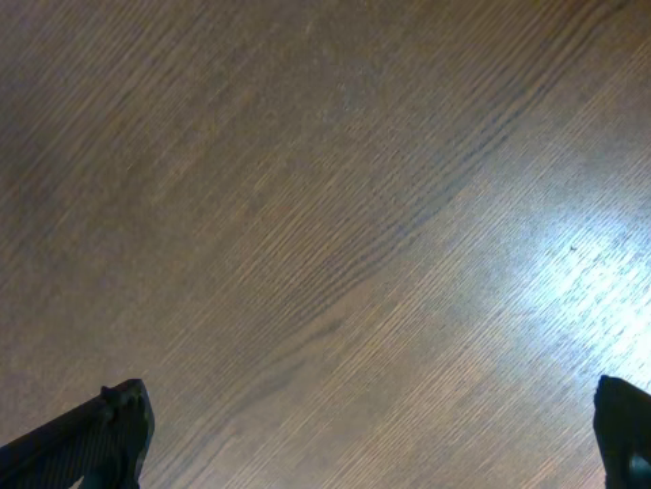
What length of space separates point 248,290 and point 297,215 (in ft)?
0.18

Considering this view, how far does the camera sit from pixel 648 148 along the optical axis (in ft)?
0.87

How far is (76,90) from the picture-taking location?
265 mm

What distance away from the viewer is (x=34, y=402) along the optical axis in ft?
0.96

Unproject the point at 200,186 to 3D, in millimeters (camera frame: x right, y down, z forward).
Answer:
(-75, -35, 272)

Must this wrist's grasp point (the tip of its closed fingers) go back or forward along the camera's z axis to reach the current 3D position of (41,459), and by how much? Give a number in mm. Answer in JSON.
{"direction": "back", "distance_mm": 26}

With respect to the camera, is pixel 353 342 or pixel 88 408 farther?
pixel 353 342

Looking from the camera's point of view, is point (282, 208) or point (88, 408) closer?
point (88, 408)

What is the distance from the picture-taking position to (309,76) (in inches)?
10.33

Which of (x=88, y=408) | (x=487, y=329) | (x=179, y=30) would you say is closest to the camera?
(x=88, y=408)

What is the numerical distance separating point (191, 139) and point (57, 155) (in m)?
0.08

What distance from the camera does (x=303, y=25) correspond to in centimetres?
25.8

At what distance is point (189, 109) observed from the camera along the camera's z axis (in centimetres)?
26.6

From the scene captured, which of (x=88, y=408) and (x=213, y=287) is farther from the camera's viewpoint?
(x=213, y=287)

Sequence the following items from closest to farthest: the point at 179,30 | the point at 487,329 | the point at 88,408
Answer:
1. the point at 88,408
2. the point at 179,30
3. the point at 487,329

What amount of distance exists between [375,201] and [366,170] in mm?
20

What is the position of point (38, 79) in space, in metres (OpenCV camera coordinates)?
(-0.164, -0.095, 0.264)

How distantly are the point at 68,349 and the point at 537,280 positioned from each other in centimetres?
30.2

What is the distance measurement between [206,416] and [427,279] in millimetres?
169

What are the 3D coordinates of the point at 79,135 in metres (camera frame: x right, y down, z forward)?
(-0.143, -0.064, 0.268)

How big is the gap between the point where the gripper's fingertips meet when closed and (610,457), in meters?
0.05

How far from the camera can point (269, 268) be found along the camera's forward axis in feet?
0.92

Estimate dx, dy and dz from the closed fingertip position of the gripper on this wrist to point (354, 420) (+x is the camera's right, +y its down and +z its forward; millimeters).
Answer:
(12, 83, 199)

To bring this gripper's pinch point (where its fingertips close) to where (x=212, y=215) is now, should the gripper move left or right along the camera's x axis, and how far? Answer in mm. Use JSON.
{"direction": "left", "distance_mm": 76}

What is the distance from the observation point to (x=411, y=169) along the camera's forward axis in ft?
0.88

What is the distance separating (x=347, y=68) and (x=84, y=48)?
0.495 feet

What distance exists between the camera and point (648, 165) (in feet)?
0.88
